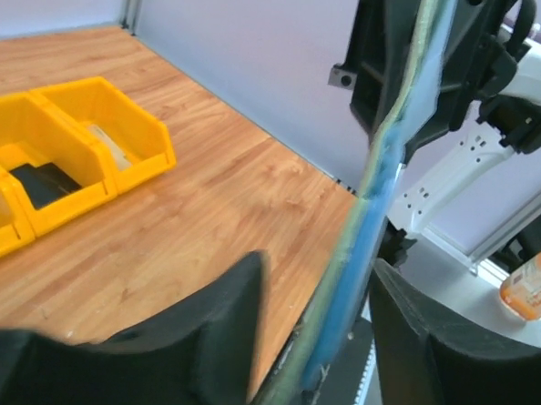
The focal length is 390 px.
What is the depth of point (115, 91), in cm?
61.9
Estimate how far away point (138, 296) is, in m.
0.494
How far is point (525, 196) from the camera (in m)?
0.831
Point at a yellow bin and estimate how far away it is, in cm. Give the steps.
Location: (96, 107)
Edge pixels: (75, 81), (156, 175)
Apparent size = √((156 - 75)² + (175 - 81)²) = 124 px
Real size ≈ 18.5 cm
Distance from the camera = focal length · real size / apparent size = 390 · 18.5 / 124 = 58.2 cm
